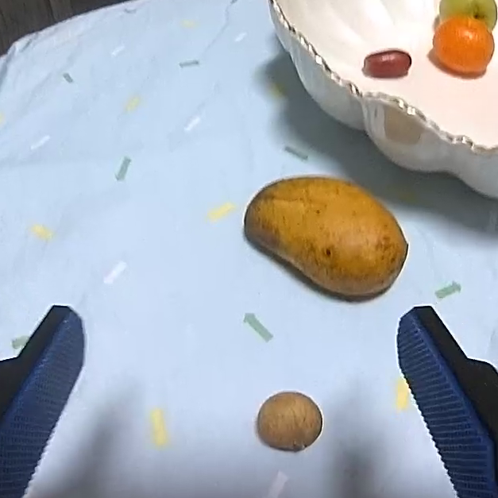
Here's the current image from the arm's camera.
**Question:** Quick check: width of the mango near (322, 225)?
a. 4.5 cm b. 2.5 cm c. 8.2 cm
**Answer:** a

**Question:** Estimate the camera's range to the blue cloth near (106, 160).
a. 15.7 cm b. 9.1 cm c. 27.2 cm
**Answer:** c

